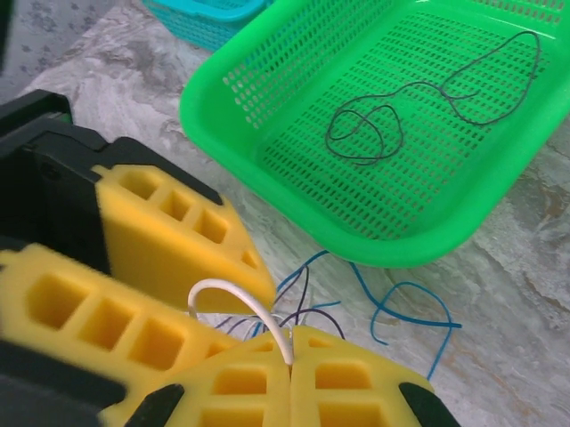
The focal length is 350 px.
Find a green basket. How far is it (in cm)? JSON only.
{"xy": [260, 104], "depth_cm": 36.3}
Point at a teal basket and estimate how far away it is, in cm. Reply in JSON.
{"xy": [218, 13], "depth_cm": 33.6}
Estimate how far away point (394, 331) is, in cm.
26.9
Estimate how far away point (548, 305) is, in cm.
25.3
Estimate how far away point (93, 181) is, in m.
0.095
